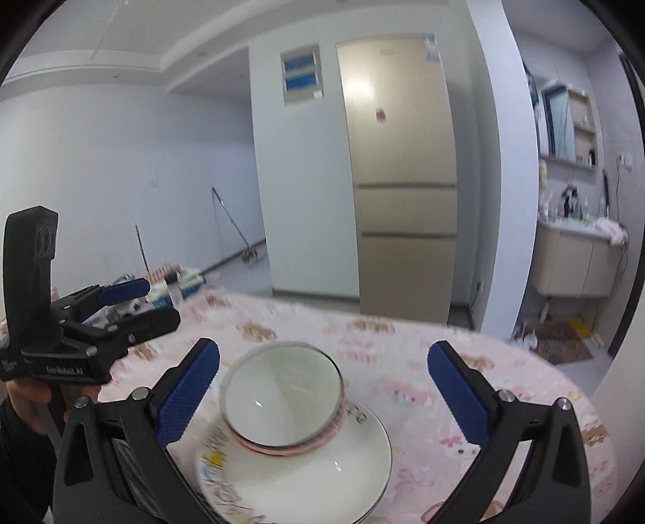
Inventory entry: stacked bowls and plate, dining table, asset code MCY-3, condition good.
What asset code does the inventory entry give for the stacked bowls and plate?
The asset code given is MCY-3.
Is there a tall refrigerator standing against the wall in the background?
Yes, a tall beige refrigerator stands against the wall.
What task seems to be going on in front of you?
It looks like the stacked dishes on the table are being handled or tidied with grippers.
How far is point (269,132) from me, looking through this camera? Report lengths in metres.
1.75
which of the white plate @ (335,476) and point (529,281) does the camera see from farther away
point (529,281)
Is point (275,227) located more distant from the camera compared to point (182,353)?
yes
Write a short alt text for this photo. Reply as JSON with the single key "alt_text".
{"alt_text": "Wrist-camera view of a gripper with blue pads over stacked dishes on a pink patterned tablecloth, with a refrigerator and a washroom sink behind."}
Let me know the depth of point (345,275). Report lengths in metres.
2.01
